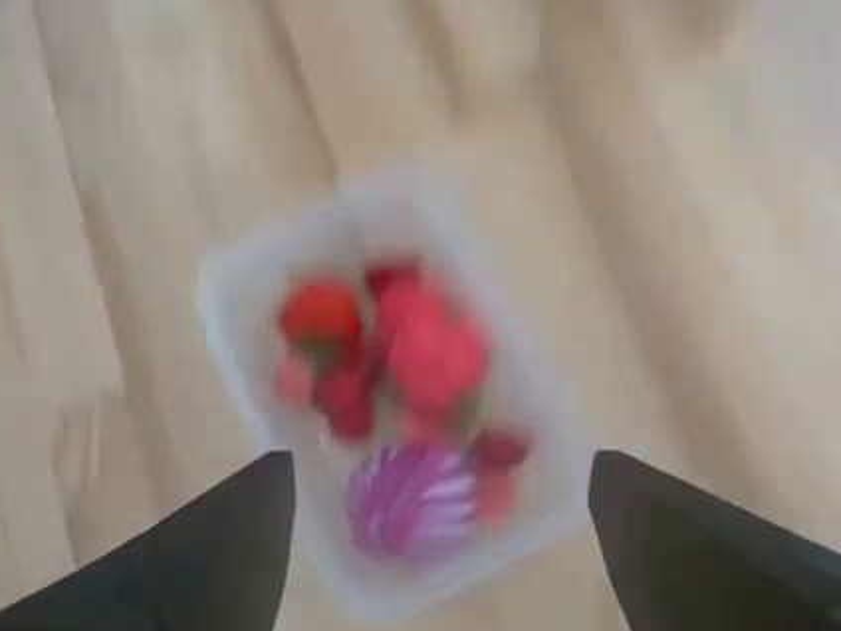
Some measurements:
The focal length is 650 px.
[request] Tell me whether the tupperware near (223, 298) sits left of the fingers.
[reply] Yes
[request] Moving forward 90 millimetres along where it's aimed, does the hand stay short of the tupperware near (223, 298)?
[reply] Yes
